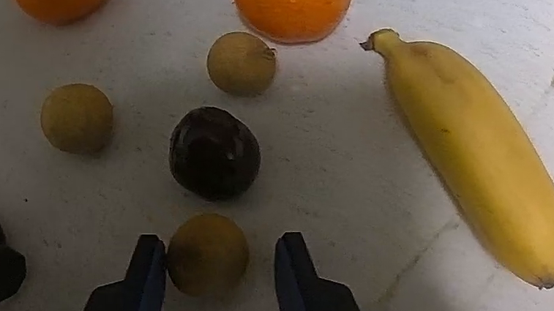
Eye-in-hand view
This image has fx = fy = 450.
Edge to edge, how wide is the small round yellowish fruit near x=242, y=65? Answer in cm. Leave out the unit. 2.4
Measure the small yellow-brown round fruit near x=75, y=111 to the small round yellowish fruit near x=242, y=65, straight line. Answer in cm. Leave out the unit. 5.8
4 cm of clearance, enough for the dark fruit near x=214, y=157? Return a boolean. true
